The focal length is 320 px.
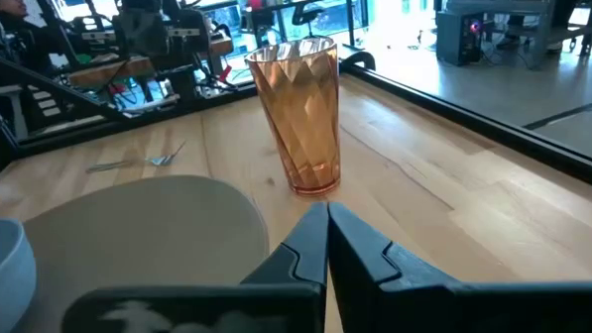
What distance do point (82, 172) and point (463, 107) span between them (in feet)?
1.989

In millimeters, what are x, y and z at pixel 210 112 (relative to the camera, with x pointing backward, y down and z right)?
(-694, -116, -182)

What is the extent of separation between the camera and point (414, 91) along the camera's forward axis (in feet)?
1.806

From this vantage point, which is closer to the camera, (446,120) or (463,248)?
(463,248)

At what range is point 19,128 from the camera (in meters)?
0.677

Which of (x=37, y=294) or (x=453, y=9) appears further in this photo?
(x=453, y=9)

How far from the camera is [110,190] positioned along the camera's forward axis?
1.530 ft

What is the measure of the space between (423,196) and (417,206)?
0.018 m

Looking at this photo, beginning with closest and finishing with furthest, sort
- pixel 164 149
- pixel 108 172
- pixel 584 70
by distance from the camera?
pixel 108 172
pixel 164 149
pixel 584 70

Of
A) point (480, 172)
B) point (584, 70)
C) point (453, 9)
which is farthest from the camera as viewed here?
point (453, 9)

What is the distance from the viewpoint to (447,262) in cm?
25.8

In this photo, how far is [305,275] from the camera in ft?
0.203

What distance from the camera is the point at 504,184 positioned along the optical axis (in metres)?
0.325

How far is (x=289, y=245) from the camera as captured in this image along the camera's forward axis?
0.245ft

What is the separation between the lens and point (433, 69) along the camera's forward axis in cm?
329.8

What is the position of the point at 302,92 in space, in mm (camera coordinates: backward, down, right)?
(-303, -69, 7)

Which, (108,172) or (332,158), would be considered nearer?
(332,158)

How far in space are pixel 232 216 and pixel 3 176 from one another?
20.04 inches

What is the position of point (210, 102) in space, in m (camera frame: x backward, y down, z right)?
(-0.715, -0.141, -0.187)

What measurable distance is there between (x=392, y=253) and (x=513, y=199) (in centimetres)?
30.0

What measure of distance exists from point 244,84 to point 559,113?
92.38 inches

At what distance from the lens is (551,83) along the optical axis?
2.538 meters

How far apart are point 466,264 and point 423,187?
0.106m
